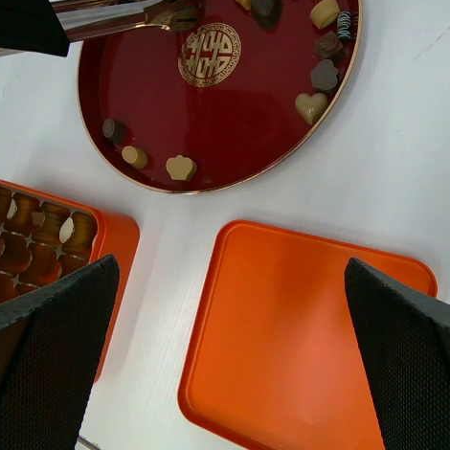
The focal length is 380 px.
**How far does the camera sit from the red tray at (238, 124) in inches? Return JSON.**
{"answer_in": 14.1}

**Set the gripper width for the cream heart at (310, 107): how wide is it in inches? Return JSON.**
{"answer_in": 1.0}

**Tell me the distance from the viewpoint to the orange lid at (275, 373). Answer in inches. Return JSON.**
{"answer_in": 12.5}

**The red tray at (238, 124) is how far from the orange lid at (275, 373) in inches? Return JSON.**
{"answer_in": 9.0}

